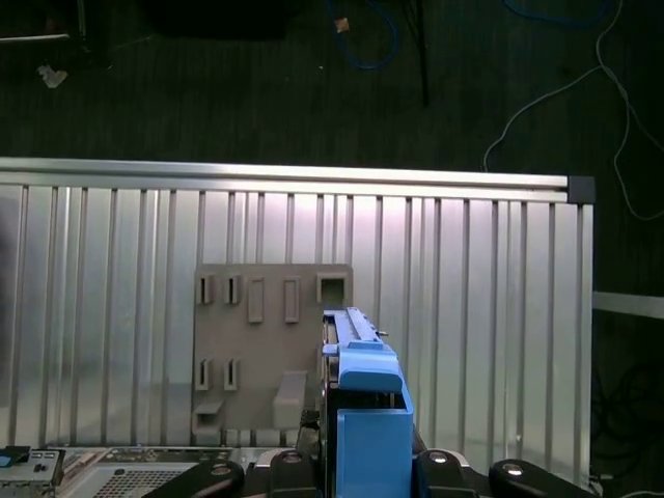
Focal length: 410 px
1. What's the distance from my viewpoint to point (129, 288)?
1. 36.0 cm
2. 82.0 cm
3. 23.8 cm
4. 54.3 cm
4. 54.3 cm
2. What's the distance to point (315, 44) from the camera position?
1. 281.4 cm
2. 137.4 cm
2. 137.4 cm
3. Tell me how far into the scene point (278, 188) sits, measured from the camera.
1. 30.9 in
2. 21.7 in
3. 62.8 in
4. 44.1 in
2. 21.7 in
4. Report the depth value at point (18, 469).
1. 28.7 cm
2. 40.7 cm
2. 40.7 cm
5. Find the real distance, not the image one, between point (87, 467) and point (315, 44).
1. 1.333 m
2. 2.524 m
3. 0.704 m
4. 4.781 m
1. 1.333 m
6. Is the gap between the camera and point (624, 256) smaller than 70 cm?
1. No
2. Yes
1. No
